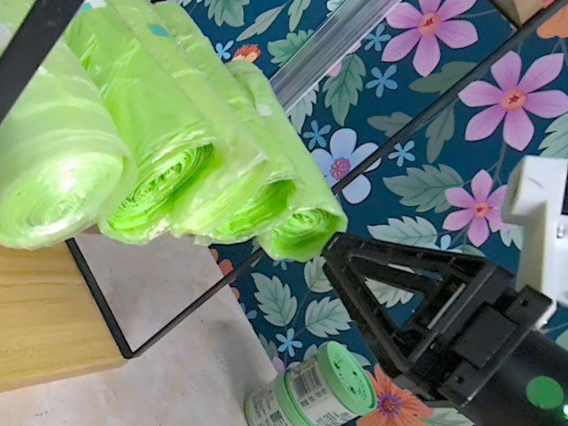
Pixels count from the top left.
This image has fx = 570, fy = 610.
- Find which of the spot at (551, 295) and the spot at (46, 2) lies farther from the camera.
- the spot at (551, 295)
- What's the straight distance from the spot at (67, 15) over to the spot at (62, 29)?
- 0.4 cm
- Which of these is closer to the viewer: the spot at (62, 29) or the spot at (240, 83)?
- the spot at (62, 29)
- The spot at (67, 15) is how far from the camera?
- 14.4 cm
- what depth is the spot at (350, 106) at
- 79.5 cm
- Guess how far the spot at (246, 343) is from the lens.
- 68.0 cm
